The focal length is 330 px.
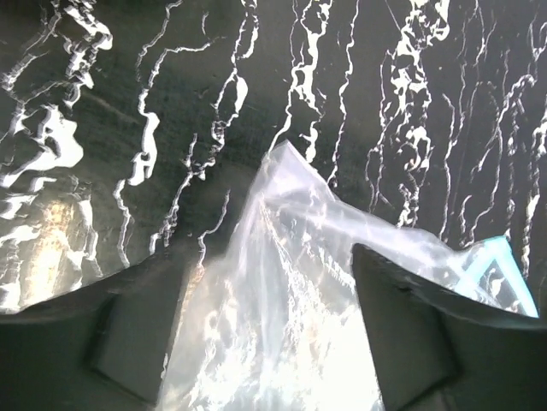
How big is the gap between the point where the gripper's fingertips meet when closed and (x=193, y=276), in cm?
12.1

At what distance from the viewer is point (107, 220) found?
0.227 meters

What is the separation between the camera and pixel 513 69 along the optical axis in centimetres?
37.3

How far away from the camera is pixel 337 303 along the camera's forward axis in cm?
29.6

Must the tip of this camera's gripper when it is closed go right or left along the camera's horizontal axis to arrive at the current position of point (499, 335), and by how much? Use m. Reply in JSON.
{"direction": "right", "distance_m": 0.040}

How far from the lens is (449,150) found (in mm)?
341

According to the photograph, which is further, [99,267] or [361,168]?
[361,168]

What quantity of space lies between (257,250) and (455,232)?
21.8 centimetres

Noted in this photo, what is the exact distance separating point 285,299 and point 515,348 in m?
0.234

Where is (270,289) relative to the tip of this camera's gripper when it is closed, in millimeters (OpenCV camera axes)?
(-2, 47, 123)

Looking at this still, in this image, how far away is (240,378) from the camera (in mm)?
266

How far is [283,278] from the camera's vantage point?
277mm

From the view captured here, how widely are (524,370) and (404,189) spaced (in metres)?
0.284

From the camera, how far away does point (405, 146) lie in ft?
1.048

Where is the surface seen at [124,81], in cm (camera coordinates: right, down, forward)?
(-10.4, -8.8, 22.8)

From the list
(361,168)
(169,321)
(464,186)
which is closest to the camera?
(169,321)

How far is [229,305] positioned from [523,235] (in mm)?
355

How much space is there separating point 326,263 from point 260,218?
73 mm

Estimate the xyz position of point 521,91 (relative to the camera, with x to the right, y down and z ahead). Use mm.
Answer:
(285, -135, 380)

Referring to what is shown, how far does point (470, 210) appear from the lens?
13.96 inches

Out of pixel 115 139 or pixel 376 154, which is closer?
pixel 115 139

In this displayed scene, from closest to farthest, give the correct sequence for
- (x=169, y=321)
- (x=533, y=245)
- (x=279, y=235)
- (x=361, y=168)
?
1. (x=169, y=321)
2. (x=279, y=235)
3. (x=361, y=168)
4. (x=533, y=245)

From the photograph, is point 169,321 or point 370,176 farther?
point 370,176

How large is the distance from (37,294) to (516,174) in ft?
1.554

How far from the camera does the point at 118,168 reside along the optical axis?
9.00 inches

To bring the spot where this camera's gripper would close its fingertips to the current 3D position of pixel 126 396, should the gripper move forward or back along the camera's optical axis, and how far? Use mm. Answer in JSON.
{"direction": "back", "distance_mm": 58}

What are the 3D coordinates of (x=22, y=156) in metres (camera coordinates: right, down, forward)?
(-0.159, -0.033, 0.208)
